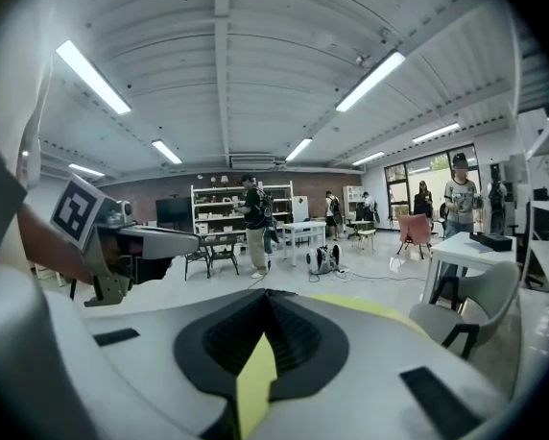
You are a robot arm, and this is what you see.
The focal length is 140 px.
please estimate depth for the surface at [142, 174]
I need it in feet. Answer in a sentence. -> I'd say 12 ft.
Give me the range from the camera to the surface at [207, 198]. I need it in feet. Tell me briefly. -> 14 ft.
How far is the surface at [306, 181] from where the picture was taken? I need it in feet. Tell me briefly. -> Maybe 17 ft.
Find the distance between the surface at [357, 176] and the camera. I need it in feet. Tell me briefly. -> Somewhere near 18 ft.
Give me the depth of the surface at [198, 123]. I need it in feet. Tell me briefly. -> Maybe 7 ft.
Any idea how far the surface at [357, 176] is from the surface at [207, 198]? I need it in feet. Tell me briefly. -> Just about 19 ft.
